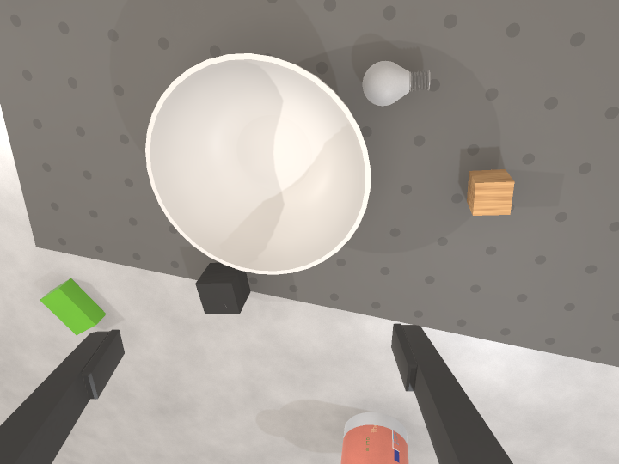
Query: What distance separates the cube at 490,192 from the camera? I need it in cm. Roughly is fine.
Result: In this image, the depth of the cube at 490,192 is roughly 26 cm.
Query: Check which of the block at 223,290 and the bulb at 392,82 is farther from the camera.
Result: Comparing how far the block at 223,290 and the bulb at 392,82 are from the camera, the farther is the block.
Query: Quick one: depth of the bowl at 258,163? I need it in cm. Roughly is fine.
Result: The photo places the bowl at 258,163 at a depth of 30 cm.
